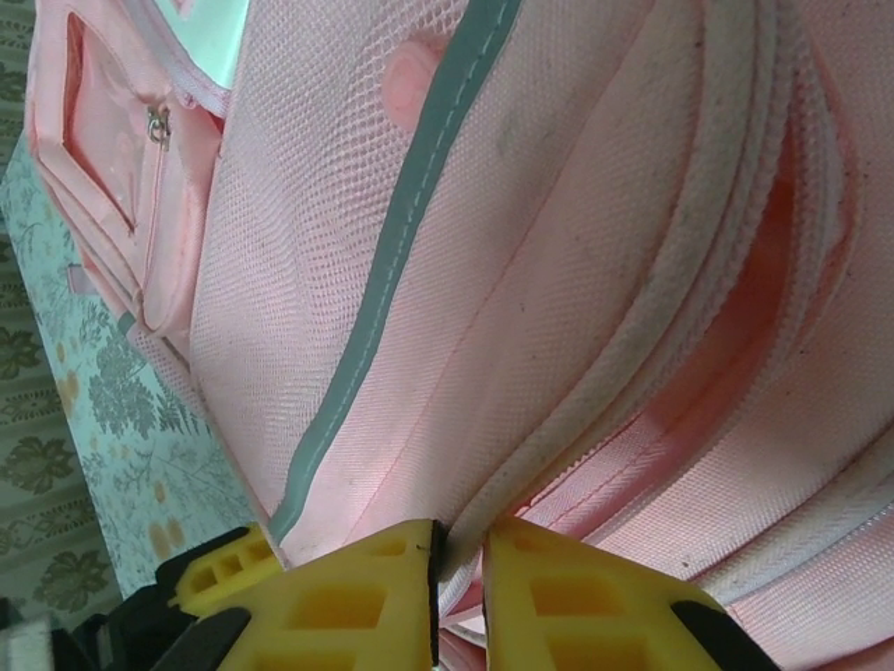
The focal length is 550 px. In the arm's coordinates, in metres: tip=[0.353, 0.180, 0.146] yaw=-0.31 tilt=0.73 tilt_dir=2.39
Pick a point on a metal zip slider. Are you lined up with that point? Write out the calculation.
Metal zip slider: pixel (159, 126)
Where the gripper would land if it went straight down: (458, 543)
Offset right in the picture: about -0.162 m
Offset up in the picture: about 0.099 m
Picture right, in the arm's axes = (cos(yaw), sin(yaw)) = (cos(-0.31), sin(-0.31)) = (0.952, -0.305)
Picture up, in the arm's axes = (-sin(yaw), cos(yaw)) = (0.305, 0.952)
Move = offset right * picture right + offset up * picture up = -0.162 * (0.952, -0.305) + 0.099 * (0.305, 0.952) = (-0.124, 0.144) m
Target = tip + move = (0.353, 0.180) + (-0.124, 0.144) = (0.229, 0.324) m
Length of the move = sqrt((-0.124)^2 + 0.144^2) = 0.190 m
Lined up (within 0.02 m)? 0.190 >= 0.02, so no
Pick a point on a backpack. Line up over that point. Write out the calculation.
Backpack: pixel (545, 264)
Where the gripper would land if it went straight down: (458, 543)
Offset right in the picture: about 0.009 m
Offset up in the picture: about 0.047 m
Picture right, in the arm's axes = (cos(yaw), sin(yaw)) = (cos(-0.31), sin(-0.31)) = (0.952, -0.305)
Picture up, in the arm's axes = (-sin(yaw), cos(yaw)) = (0.305, 0.952)
Move = offset right * picture right + offset up * picture up = 0.009 * (0.952, -0.305) + 0.047 * (0.305, 0.952) = (0.023, 0.042) m
Target = tip + move = (0.353, 0.180) + (0.023, 0.042) = (0.376, 0.222) m
Length of the move = sqrt(0.023^2 + 0.042^2) = 0.048 m
Lined up before the move (within 0.02 m)? 0.048 >= 0.02, so no
